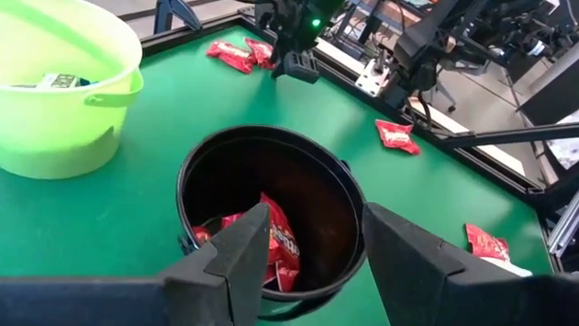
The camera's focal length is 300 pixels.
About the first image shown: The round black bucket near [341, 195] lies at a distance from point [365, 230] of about 16.0 cm.
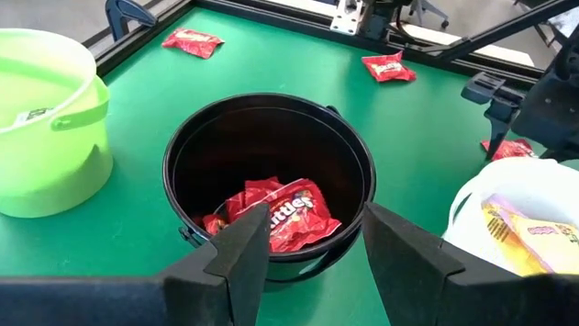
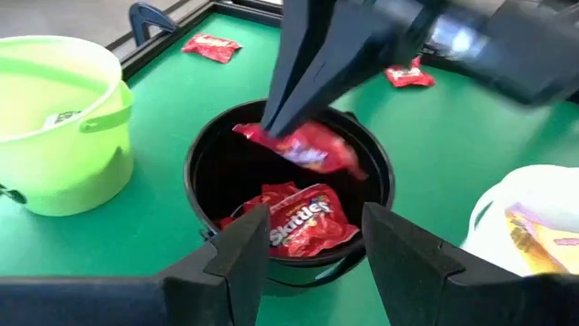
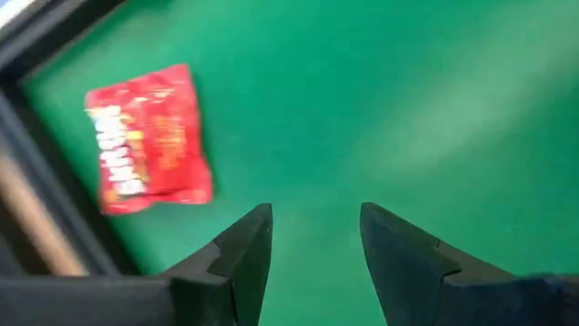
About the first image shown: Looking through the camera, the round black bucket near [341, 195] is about 26.0 cm away.
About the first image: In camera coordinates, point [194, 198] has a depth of 24.7 cm.
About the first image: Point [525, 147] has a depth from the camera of 307.1 cm.
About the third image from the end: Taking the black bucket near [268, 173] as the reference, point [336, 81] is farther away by 19.7 cm.
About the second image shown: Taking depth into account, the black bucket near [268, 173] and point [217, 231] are 7.3 cm apart.
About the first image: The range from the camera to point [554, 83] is 330.4 cm.
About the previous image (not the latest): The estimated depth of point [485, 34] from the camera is 10.5 cm.
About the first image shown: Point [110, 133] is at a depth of 27.7 cm.
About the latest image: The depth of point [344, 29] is 17.7 cm.
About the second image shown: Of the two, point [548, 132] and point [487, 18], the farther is point [487, 18].
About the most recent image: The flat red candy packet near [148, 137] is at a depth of 17.4 cm.
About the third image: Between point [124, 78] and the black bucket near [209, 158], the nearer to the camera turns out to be the black bucket near [209, 158].
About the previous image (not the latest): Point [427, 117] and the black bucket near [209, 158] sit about 35.8 cm from each other.
